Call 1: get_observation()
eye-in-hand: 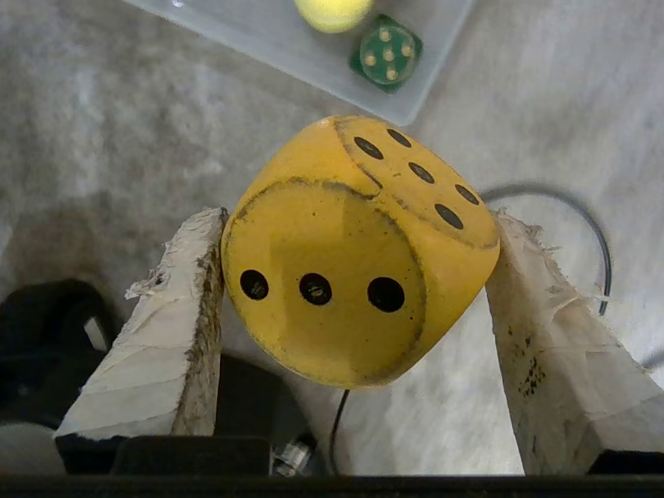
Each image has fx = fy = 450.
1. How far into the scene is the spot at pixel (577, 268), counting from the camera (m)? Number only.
0.513
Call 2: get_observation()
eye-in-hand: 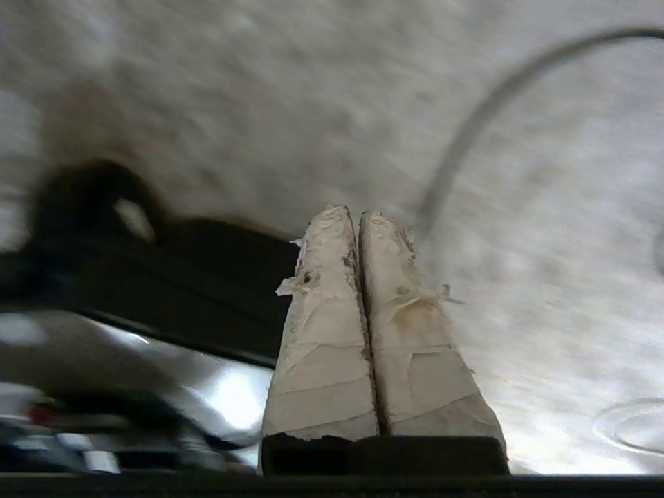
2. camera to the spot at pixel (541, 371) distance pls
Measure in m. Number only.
0.687
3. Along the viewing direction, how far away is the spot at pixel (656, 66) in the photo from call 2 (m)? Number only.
0.384
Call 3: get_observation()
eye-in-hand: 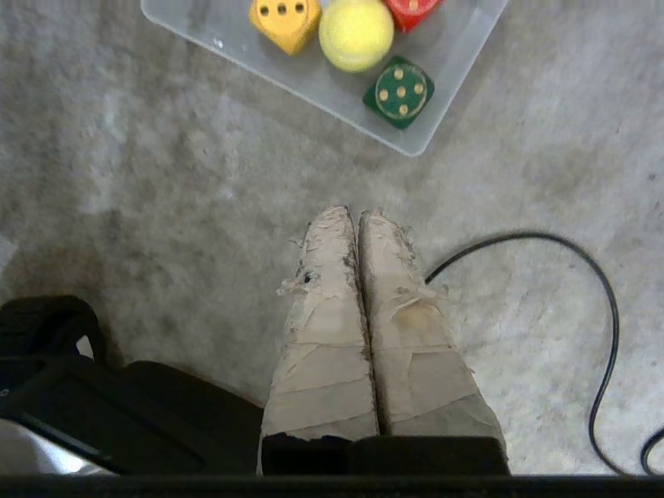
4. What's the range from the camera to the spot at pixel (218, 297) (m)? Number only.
0.501
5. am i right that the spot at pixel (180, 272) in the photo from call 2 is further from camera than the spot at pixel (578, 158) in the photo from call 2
no
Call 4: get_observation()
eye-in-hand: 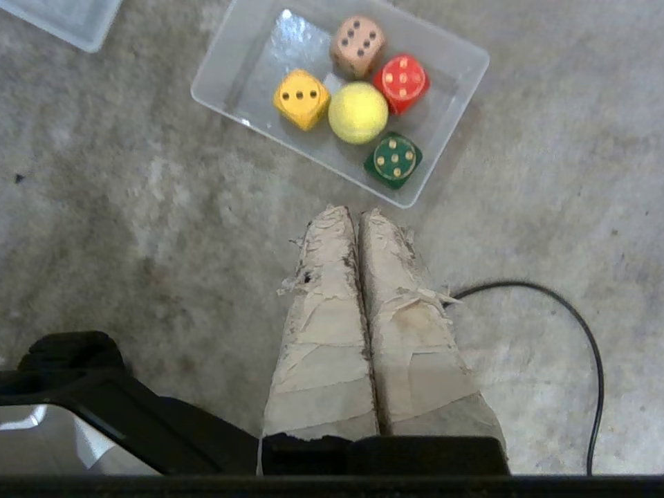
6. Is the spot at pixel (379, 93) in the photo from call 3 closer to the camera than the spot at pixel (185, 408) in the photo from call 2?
no
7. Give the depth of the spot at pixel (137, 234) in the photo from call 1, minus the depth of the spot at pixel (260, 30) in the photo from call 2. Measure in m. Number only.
0.102
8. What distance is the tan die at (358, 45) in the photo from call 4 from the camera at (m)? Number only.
0.474
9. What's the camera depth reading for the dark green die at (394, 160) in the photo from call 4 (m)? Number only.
0.478
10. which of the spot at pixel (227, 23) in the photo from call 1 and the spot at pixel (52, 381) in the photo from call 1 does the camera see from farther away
spot at pixel (227, 23) in the photo from call 1
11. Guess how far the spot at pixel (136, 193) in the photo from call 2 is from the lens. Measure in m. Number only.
0.488
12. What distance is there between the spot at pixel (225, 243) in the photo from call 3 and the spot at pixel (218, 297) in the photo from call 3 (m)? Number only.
0.065
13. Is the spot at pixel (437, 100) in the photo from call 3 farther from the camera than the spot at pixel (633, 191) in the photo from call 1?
no
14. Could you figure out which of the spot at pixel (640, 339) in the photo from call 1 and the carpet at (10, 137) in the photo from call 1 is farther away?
spot at pixel (640, 339) in the photo from call 1
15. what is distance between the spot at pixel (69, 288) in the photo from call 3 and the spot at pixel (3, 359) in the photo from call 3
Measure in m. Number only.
0.189
